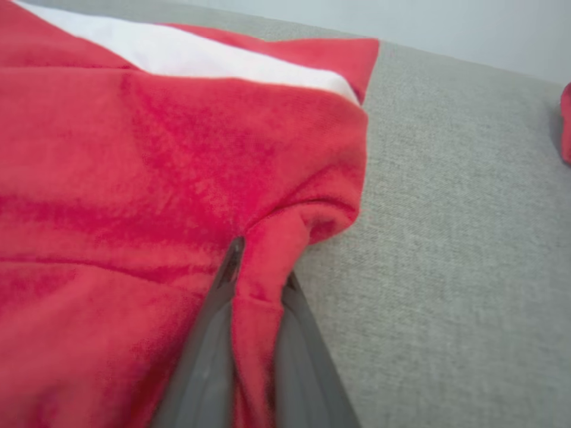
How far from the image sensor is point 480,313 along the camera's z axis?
0.136 meters

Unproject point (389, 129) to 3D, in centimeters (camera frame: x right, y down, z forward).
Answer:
(6.8, -5.5, 19.7)

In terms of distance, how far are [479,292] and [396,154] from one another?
8.7 cm

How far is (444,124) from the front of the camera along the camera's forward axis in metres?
0.213

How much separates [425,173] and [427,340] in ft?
0.320

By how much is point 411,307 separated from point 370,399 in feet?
0.138

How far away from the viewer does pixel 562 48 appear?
0.350 meters

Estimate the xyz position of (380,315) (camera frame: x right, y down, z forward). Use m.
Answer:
(0.039, 0.042, 0.124)

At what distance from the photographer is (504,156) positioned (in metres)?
0.200

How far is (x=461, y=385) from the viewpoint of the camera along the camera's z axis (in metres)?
0.117

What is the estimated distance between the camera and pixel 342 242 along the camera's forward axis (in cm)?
13.8

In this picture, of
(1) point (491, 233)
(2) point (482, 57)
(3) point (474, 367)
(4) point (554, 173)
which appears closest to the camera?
(3) point (474, 367)

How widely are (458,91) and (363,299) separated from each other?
0.207m

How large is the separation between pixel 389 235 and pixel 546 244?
0.304 ft

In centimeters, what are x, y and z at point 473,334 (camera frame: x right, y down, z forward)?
(8.0, 5.2, 12.9)

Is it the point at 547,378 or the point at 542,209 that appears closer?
the point at 547,378

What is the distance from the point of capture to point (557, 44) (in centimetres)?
34.8

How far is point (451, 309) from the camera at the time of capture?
0.133m

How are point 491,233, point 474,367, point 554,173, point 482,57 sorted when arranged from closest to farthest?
1. point 474,367
2. point 491,233
3. point 554,173
4. point 482,57

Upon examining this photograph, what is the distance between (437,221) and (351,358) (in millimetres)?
89

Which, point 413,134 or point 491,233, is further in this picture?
point 413,134

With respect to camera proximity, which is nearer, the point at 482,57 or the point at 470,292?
the point at 470,292

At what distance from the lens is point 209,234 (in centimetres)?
10.4
